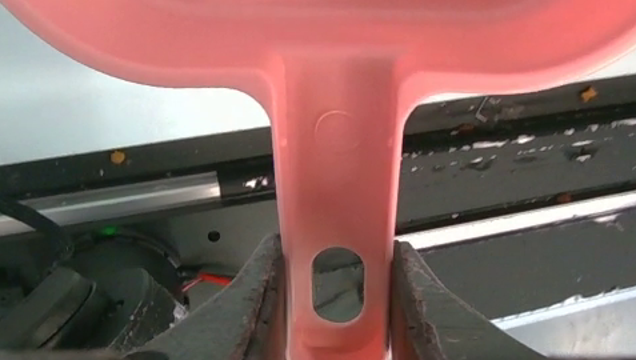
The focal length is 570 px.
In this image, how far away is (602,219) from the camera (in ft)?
1.169

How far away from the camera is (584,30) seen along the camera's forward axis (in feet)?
0.342

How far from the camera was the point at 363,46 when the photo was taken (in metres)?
0.108

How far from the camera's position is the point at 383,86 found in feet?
0.357

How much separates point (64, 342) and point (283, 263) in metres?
0.088

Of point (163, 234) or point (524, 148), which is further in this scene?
point (524, 148)

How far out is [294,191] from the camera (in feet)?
0.391

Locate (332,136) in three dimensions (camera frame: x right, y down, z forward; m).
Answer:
(0.003, -0.009, 0.113)

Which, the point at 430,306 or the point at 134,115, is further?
the point at 134,115

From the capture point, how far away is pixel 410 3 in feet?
0.383

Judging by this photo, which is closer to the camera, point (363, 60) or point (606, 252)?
point (363, 60)

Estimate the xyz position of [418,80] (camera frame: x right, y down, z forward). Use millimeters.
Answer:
(19, -19, 108)

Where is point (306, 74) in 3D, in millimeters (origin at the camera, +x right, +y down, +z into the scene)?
(-2, -20, 109)

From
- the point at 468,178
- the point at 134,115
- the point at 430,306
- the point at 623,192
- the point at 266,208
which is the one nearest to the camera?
the point at 430,306

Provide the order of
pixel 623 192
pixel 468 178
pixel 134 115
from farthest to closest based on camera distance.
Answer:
pixel 623 192
pixel 468 178
pixel 134 115

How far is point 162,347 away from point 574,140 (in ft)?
1.034

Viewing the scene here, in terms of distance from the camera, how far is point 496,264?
0.349 meters

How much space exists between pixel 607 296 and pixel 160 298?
31.3 cm

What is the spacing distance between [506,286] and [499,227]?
41 millimetres

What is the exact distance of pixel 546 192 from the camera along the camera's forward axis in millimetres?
345

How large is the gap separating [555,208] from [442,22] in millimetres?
270

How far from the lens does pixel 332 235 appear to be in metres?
0.124

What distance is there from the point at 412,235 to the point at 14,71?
0.719 ft
